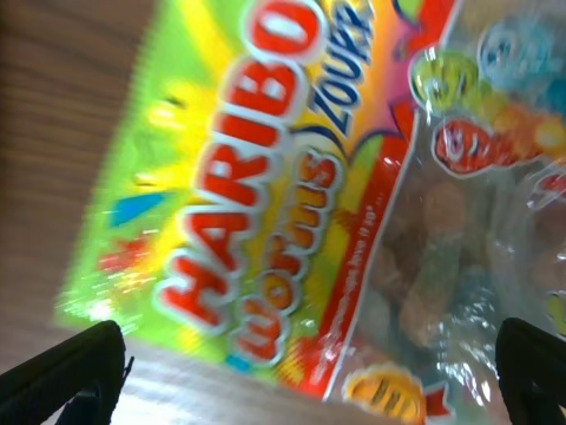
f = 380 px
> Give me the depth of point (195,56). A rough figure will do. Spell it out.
One hundred thirty-nine millimetres.
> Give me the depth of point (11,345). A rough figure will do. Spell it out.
One hundred forty-four millimetres.
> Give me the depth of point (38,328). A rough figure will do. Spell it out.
One hundred forty-three millimetres.
